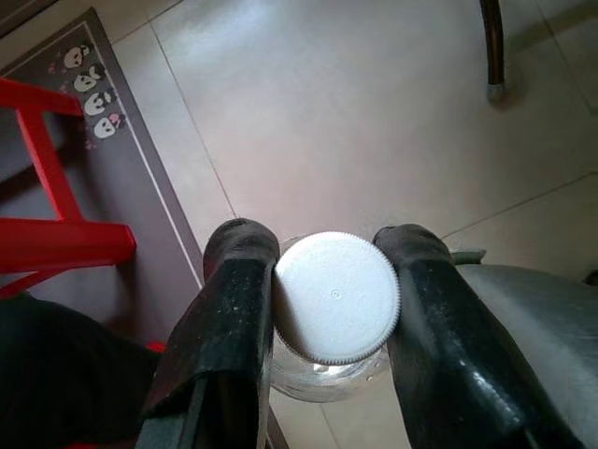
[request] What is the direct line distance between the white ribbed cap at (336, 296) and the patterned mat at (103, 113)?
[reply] approx. 0.824m
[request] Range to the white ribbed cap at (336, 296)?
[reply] approx. 0.076m
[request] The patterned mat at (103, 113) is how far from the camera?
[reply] approx. 0.752m
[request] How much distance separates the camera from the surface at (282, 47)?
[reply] approx. 0.683m
